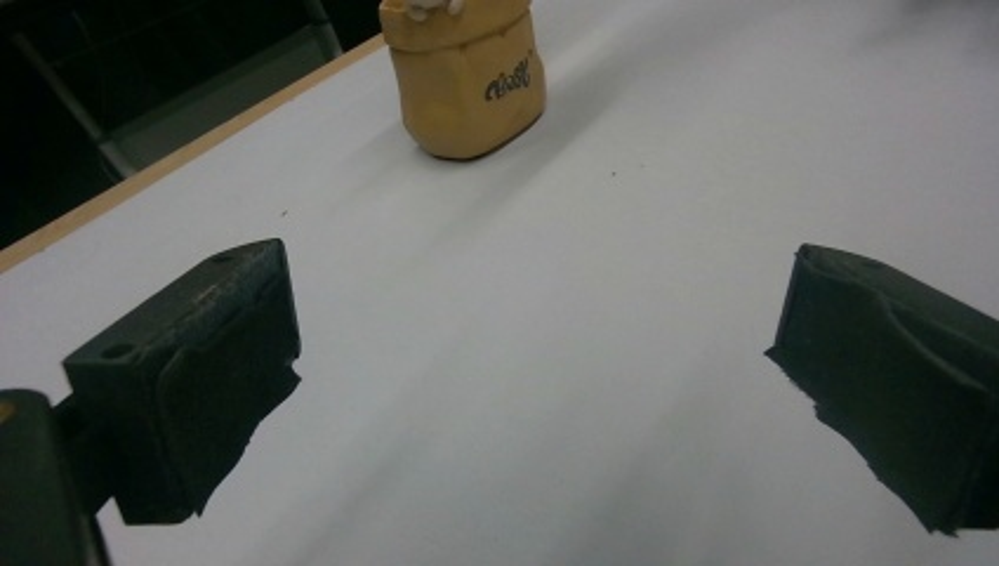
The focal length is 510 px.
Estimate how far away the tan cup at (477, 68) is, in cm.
27.1
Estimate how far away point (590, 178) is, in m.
0.242
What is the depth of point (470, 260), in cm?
21.8
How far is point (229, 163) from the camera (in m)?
0.353
